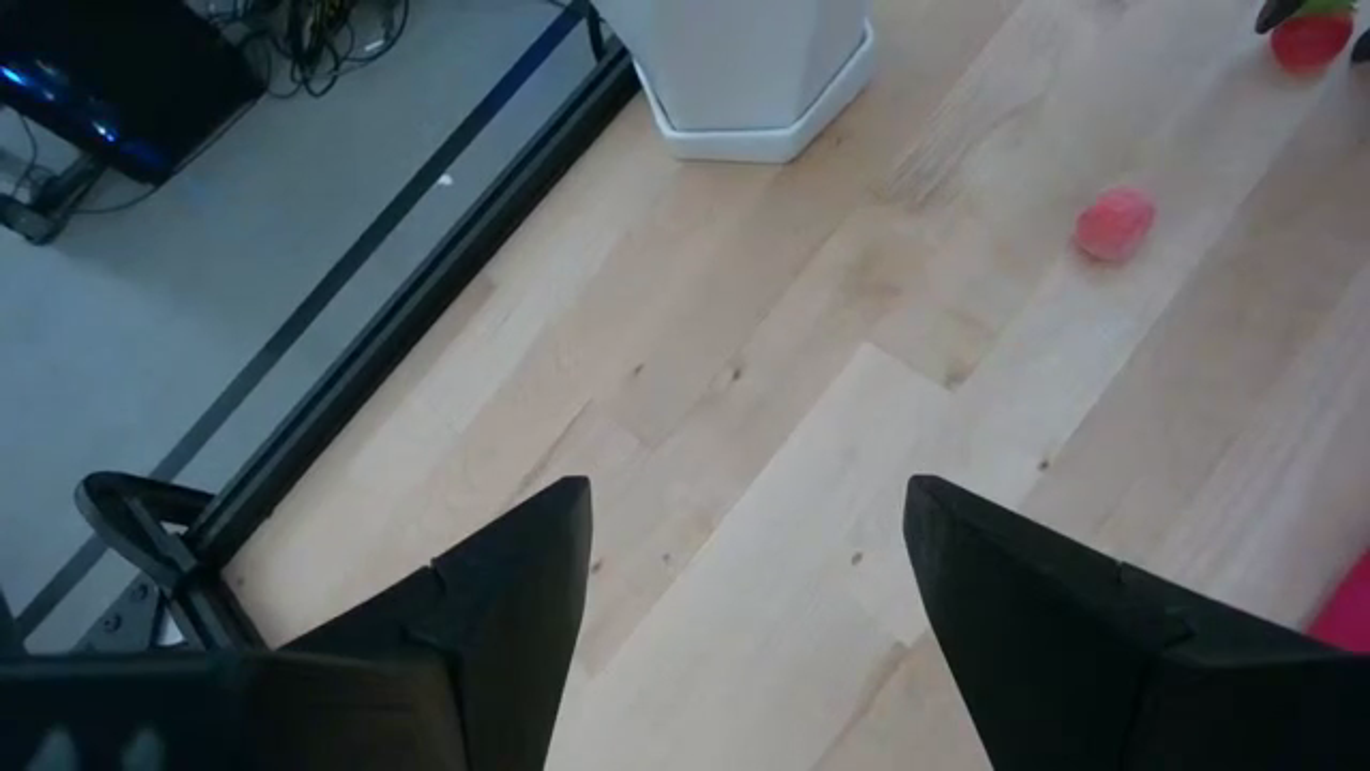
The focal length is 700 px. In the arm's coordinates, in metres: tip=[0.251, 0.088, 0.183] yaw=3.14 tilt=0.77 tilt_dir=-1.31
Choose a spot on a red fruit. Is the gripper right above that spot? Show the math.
Red fruit: pixel (1311, 39)
Where the gripper would land: (835, 611)
Error right in the image: about 0.227 m
Error up in the image: about 0.232 m
Image right, in the arm's axes = (cos(yaw), sin(yaw)) = (cos(3.14), sin(3.14)) = (-1.000, 0.002)
Image up, in the arm's axes = (-sin(yaw), cos(yaw)) = (-0.002, -1.000)
Move = error right * image right + error up * image up = 0.227 * (-1.000, 0.002) + 0.232 * (-0.002, -1.000) = (-0.227, -0.232) m
Target = tip + move = (0.251, 0.088) + (-0.227, -0.232) = (0.024, -0.144) m
Length of the move = sqrt((-0.227)^2 + (-0.232)^2) = 0.325 m
Lined up (within 0.02 m)? 0.325 >= 0.02, so no
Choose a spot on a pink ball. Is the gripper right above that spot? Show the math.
Pink ball: pixel (1116, 221)
Where the gripper would land: (835, 611)
Error right in the image: about 0.131 m
Error up in the image: about 0.151 m
Image right, in the arm's axes = (cos(yaw), sin(yaw)) = (cos(3.14), sin(3.14)) = (-1.000, 0.002)
Image up, in the arm's axes = (-sin(yaw), cos(yaw)) = (-0.002, -1.000)
Move = error right * image right + error up * image up = 0.131 * (-1.000, 0.002) + 0.151 * (-0.002, -1.000) = (-0.131, -0.151) m
Target = tip + move = (0.251, 0.088) + (-0.131, -0.151) = (0.120, -0.063) m
Length of the move = sqrt((-0.131)^2 + (-0.151)^2) = 0.200 m
Lined up (within 0.02 m)? 0.200 >= 0.02, so no
